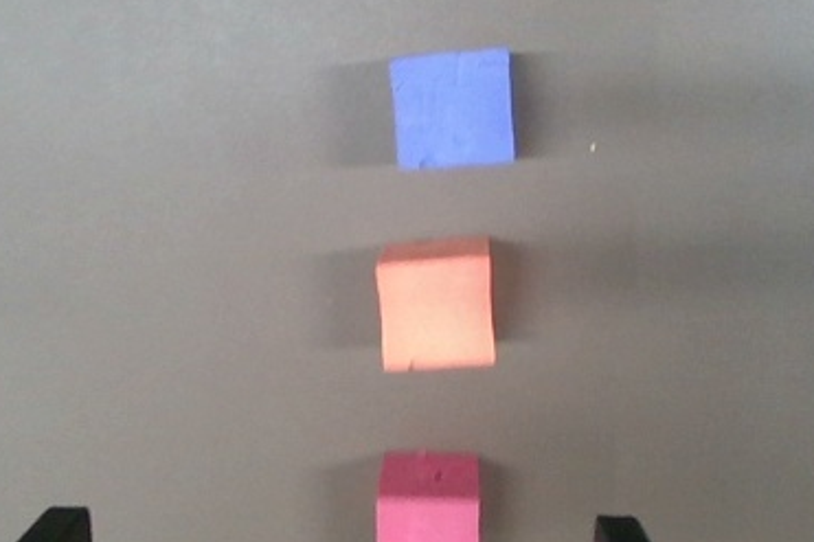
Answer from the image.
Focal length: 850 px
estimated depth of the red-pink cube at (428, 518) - 0.493 meters
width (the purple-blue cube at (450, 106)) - 0.061 meters
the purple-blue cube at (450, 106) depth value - 0.441 meters
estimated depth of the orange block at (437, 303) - 0.466 meters
